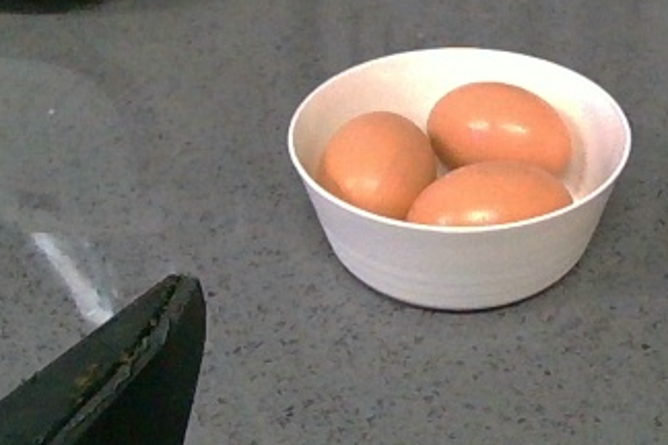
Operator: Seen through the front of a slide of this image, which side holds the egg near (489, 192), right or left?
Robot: Right
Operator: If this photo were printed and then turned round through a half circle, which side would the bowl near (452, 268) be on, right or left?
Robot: Left
